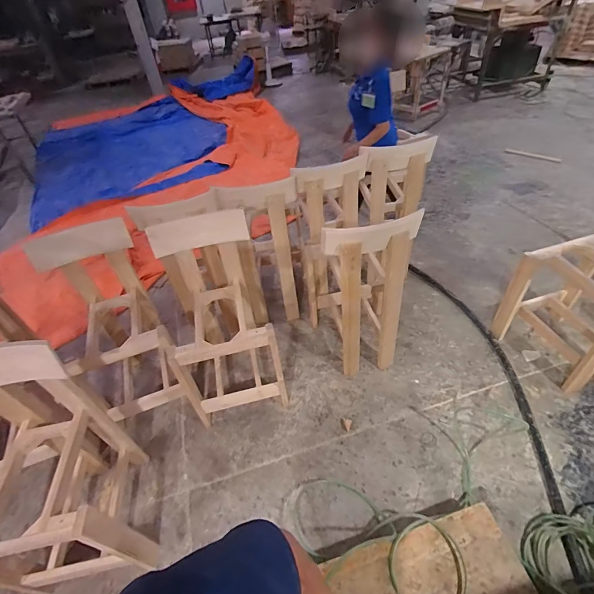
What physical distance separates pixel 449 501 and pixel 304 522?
59.6cm

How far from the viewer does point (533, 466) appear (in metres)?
1.487

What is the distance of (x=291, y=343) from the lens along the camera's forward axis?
204.5 centimetres

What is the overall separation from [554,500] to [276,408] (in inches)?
47.31

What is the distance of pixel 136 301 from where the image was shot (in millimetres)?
1585

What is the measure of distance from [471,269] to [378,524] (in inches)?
66.10

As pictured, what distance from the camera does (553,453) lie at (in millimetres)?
1518

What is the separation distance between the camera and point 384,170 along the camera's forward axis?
181.1 cm

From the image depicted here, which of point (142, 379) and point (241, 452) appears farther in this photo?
point (142, 379)

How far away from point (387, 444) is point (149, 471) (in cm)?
108.3

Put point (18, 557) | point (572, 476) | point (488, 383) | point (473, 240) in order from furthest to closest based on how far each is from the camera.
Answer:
1. point (473, 240)
2. point (488, 383)
3. point (572, 476)
4. point (18, 557)

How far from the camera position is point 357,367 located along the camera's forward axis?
1852mm

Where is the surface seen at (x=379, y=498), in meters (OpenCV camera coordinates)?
(0.345, 0.836, 1.468)

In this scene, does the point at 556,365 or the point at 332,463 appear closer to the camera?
the point at 332,463

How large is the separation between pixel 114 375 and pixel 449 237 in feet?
7.839

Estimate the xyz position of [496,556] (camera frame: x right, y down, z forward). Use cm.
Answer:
(68.3, 88.9, 121.2)

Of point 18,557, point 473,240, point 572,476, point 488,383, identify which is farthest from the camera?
point 473,240

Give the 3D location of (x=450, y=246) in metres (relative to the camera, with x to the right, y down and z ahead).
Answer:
(1.098, -0.362, 2.529)

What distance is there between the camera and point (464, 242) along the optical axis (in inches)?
99.38

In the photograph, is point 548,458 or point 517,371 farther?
point 517,371

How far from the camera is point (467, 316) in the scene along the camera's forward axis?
6.746 ft

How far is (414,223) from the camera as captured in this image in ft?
4.516

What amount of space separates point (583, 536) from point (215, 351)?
1.530 metres
